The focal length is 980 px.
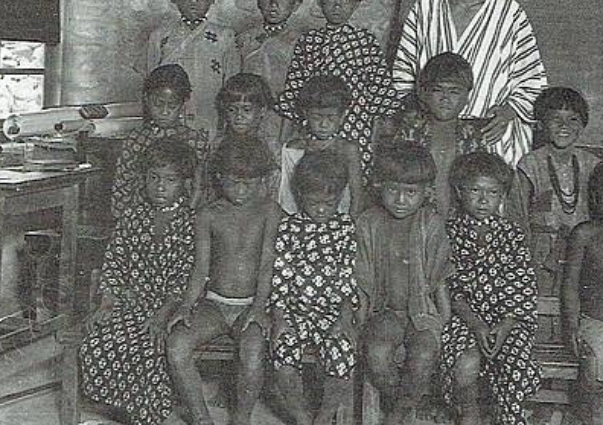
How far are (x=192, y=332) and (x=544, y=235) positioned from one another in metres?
1.52

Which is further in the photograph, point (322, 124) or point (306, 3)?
point (306, 3)

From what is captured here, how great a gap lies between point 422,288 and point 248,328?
0.63m

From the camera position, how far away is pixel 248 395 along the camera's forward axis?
3454 mm

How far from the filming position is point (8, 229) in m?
5.28

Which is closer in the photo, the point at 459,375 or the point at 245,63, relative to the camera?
the point at 459,375

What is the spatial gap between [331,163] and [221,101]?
25.4 inches

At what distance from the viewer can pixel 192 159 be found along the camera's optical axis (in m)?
3.86

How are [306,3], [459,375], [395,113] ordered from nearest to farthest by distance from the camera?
1. [459,375]
2. [395,113]
3. [306,3]

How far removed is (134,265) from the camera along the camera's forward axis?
379 centimetres

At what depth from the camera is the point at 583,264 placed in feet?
11.9

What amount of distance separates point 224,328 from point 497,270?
1.01 meters

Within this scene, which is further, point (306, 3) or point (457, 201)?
point (306, 3)

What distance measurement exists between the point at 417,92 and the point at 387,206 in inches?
29.5

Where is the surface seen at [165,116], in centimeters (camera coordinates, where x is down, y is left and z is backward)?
(-40, 56, -408)

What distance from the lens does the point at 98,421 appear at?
374 centimetres

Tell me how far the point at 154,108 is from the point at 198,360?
1.09m

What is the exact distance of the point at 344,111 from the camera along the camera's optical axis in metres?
3.83

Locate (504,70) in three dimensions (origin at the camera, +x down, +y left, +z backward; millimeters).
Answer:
(-603, -866, -4107)

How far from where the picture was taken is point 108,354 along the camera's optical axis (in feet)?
11.6

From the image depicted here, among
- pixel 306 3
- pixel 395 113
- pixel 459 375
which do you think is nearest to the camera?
pixel 459 375

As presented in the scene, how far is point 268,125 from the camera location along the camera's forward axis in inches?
167

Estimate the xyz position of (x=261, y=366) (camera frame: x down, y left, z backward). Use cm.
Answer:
(54, 14, -346)
